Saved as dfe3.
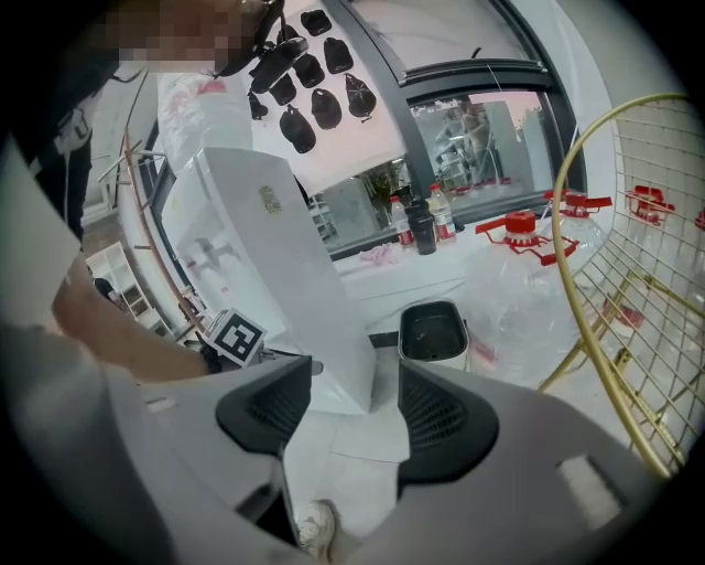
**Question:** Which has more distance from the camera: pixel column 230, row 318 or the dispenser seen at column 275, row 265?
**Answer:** the dispenser seen at column 275, row 265

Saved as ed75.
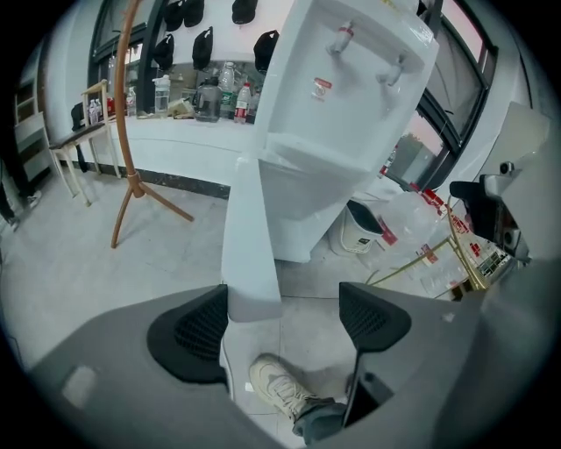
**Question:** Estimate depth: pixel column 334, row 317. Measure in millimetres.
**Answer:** ~446 mm

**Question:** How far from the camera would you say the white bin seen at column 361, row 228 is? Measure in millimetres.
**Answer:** ~526 mm

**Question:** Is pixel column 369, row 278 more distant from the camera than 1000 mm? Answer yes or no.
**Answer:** no

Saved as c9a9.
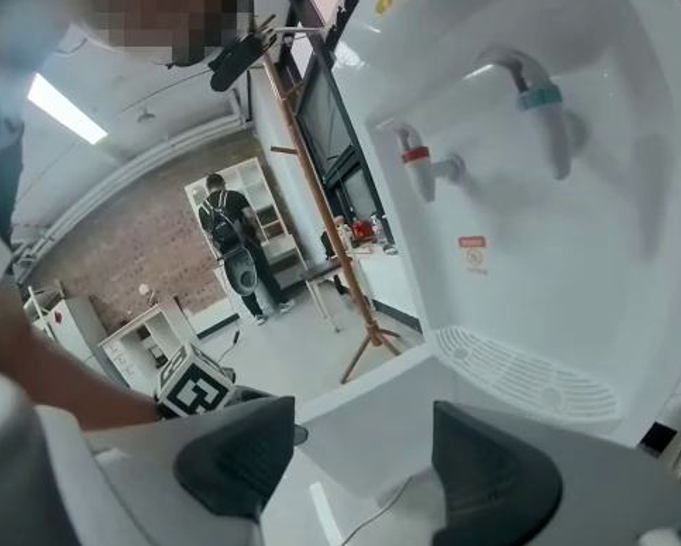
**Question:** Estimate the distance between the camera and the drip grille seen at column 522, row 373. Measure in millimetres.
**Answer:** ~156 mm

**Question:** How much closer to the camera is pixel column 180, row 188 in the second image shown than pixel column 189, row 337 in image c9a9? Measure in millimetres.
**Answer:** 2169 mm

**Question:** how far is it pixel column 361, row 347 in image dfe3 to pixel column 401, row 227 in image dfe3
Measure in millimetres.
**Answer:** ~491 mm

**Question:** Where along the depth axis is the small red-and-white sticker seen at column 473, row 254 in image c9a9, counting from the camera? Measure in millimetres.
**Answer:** ~206 mm

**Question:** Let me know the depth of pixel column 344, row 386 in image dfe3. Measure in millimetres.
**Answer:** ~425 mm

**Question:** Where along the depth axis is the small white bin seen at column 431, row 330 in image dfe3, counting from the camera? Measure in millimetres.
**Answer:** ~560 mm

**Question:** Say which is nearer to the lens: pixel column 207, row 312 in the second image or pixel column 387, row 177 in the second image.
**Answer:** pixel column 207, row 312 in the second image

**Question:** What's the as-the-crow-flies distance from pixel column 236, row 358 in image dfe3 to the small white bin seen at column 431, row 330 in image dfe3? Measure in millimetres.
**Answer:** ~574 mm

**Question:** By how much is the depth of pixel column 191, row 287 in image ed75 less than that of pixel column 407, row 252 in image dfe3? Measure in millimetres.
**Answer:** 266 mm

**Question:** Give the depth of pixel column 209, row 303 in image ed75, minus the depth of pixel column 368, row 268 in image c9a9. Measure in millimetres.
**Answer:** -1303 mm

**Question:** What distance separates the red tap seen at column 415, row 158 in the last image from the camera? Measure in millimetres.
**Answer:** ~171 mm

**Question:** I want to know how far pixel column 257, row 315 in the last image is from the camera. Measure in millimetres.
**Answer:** ~2468 mm

